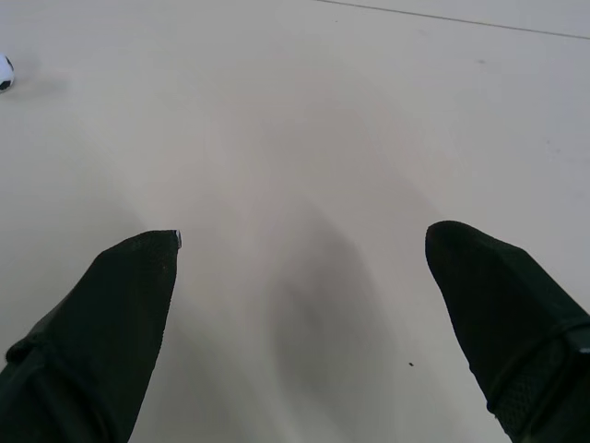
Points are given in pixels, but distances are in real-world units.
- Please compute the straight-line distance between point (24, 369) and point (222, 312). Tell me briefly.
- Estimated: 6.5 centimeters.
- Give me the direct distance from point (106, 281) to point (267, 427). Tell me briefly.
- Roughly 6.2 centimeters in a straight line.
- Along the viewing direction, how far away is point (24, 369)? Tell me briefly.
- 5.4 centimeters.
